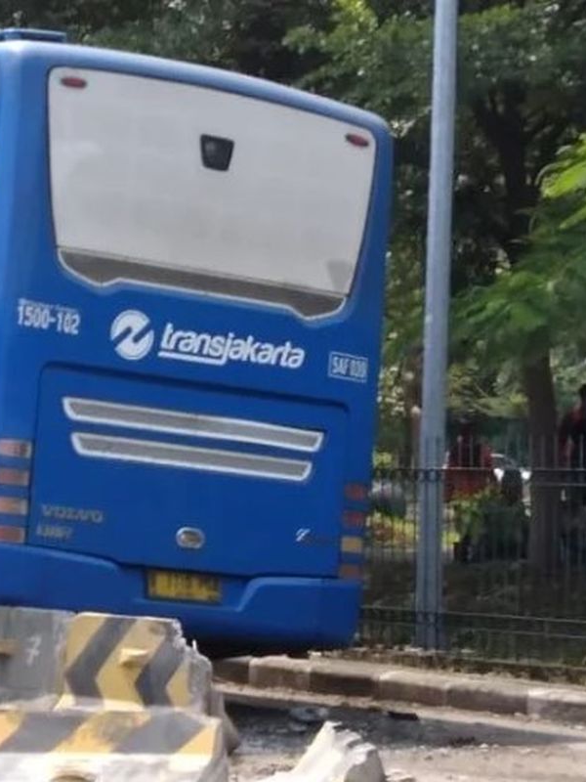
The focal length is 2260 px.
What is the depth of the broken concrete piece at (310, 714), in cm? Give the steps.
Opposite edges: (288, 713), (328, 716)
Real size ≈ 24.6 cm
Size in pixels = √((328 - 288)² + (716 - 713)²) = 40 px
Distance = focal length × real size / size in pixels = 2260 × 24.6 / 40 = 1389.9 cm
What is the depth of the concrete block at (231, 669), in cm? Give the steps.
Opposite edges: (212, 669), (249, 669)
Real size ≈ 27.8 cm
Size in pixels = 249 - 212 = 37 px
Distance = focal length × real size / size in pixels = 2260 × 27.8 / 37 = 1698.1 cm
